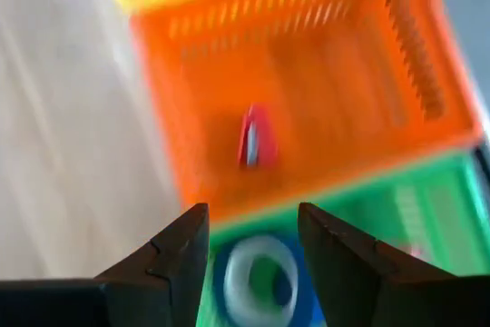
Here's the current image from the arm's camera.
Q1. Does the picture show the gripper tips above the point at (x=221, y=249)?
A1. Yes.

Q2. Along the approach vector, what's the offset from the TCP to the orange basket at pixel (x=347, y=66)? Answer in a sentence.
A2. Moving straight along its axis, the tool tip reaches the level of the orange basket at pixel (x=347, y=66) after 5 inches.

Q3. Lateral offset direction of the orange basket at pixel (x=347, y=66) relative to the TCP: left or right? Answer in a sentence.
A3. To center on the orange basket at pixel (x=347, y=66), the arm must translate right.

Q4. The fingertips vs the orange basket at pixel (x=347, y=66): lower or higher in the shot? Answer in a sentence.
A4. In the shot, the fingertips appear lower than the orange basket at pixel (x=347, y=66).

